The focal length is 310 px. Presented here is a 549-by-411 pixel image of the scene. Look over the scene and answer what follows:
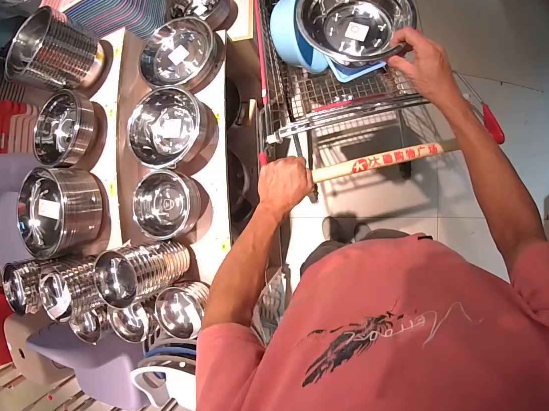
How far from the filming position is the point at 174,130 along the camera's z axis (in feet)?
2.41

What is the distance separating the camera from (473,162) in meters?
0.36

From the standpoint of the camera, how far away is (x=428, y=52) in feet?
1.13

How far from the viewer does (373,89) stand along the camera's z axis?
3.445ft

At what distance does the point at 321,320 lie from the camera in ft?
1.12

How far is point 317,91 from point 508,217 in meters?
0.93

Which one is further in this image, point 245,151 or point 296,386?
point 245,151

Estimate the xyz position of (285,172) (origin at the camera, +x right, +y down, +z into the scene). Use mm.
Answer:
(19, -59, 542)

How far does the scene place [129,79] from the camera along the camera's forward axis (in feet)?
2.24

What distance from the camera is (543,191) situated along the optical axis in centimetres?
123.4

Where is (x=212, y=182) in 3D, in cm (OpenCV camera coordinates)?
(-15.4, -6.0, 74.9)

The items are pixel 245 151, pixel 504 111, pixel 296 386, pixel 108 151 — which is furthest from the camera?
pixel 504 111

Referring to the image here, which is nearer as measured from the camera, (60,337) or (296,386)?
(296,386)

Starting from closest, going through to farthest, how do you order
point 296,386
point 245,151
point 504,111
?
point 296,386, point 245,151, point 504,111

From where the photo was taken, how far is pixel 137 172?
0.71 meters

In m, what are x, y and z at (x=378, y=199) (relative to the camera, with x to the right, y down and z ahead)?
(0.498, -0.035, 1.419)

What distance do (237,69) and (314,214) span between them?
79.8 centimetres

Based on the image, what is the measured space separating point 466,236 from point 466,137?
1246 millimetres

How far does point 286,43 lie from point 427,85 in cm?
62.9

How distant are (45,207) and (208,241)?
16.35 inches

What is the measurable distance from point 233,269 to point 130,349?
2.093 ft

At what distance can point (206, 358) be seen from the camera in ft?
1.11
